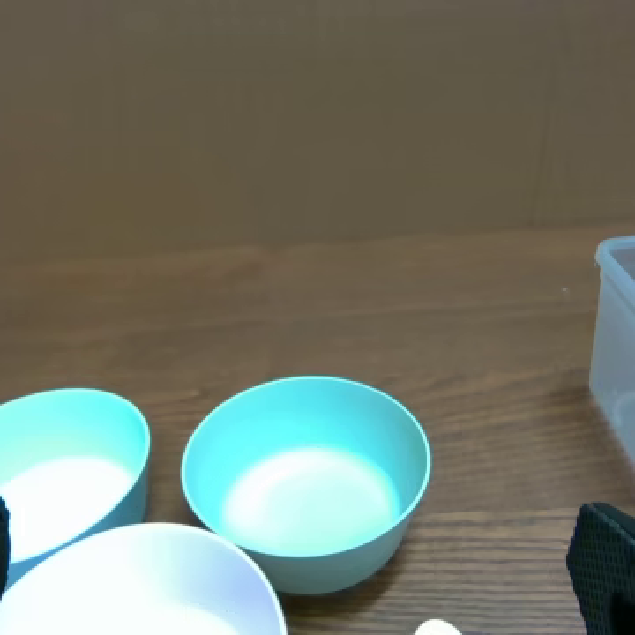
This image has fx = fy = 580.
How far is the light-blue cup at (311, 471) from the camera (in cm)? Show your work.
Physical span ≈ 11.7 cm
Edges: (230, 398), (396, 549)
Span in pixels = sqrt((396 - 230)^2 + (549 - 398)^2) = 224 px
Depth = focal length * physical span / span in pixels = 580 * 11.7 / 224 = 30.3 cm
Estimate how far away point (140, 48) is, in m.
0.52
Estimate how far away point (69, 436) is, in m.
0.34
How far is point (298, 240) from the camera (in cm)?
61.4
